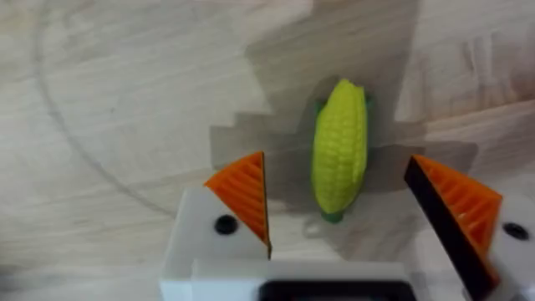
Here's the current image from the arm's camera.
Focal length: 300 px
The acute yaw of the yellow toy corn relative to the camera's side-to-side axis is 90 degrees.
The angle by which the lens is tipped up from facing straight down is 27 degrees.
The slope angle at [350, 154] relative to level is 8 degrees.
